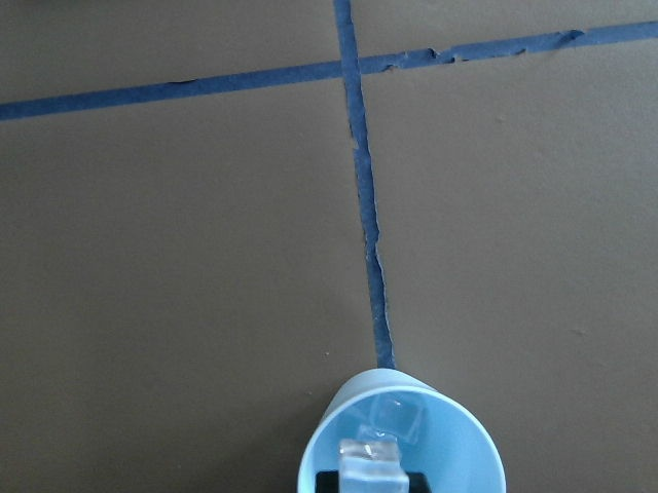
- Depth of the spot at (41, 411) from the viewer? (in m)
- Close to 0.264 metres.
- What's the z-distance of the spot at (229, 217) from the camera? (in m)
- Somewhere near 0.267 metres.
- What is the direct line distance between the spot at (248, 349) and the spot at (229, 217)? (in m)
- About 0.075 metres.
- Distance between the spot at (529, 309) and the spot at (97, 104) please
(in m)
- It comes to 0.270 metres.
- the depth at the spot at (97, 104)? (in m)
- I'd say 0.272 metres.
